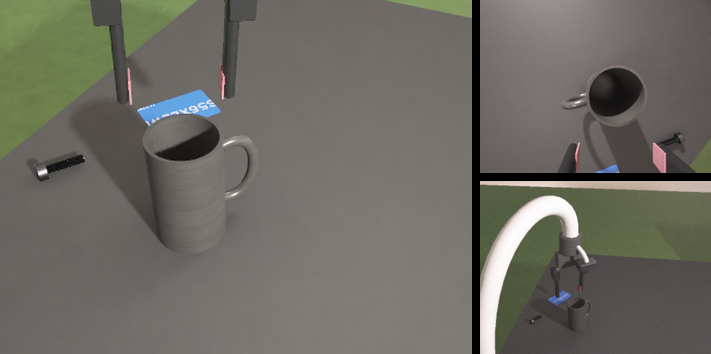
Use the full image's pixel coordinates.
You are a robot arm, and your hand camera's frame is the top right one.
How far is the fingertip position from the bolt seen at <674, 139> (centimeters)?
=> 16.8 cm.
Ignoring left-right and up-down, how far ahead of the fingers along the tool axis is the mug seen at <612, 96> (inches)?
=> 4.1 in.
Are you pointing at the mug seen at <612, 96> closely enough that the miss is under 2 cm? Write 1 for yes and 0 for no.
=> 0
